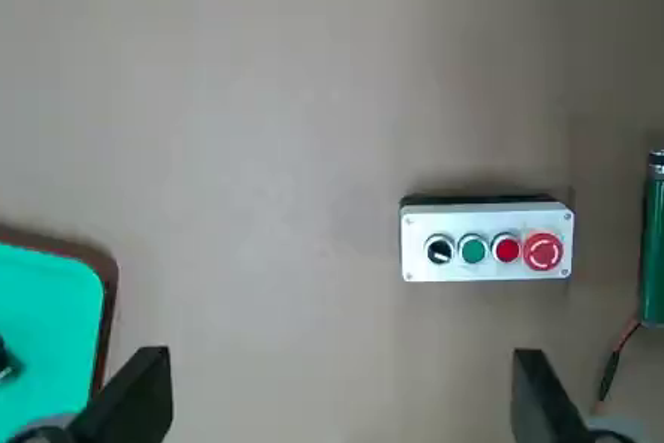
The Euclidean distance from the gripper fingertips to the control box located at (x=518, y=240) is 0.44 m.
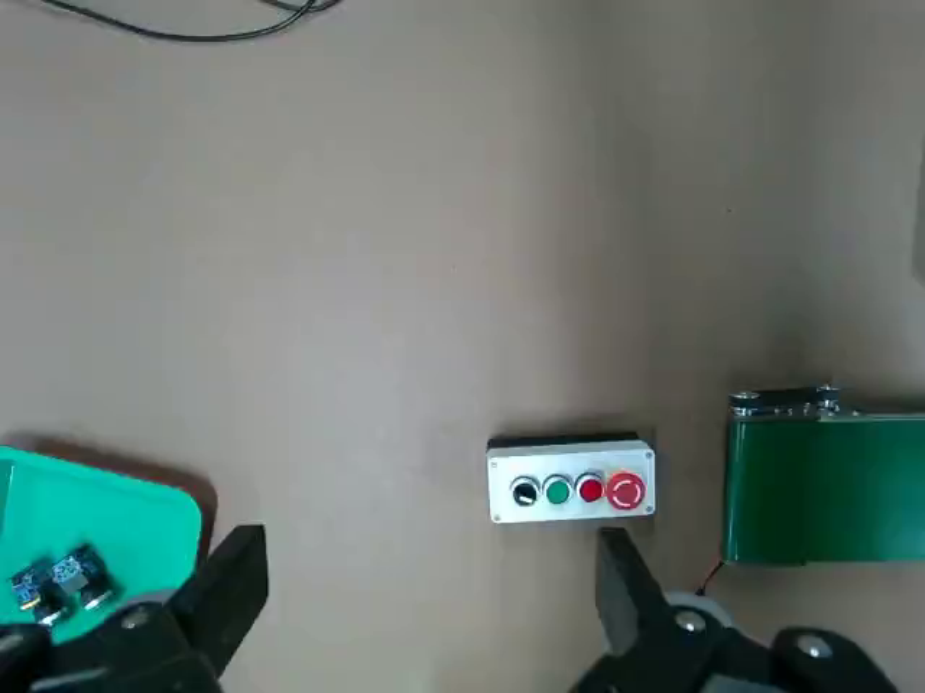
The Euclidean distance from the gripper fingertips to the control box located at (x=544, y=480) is 0.43 m.
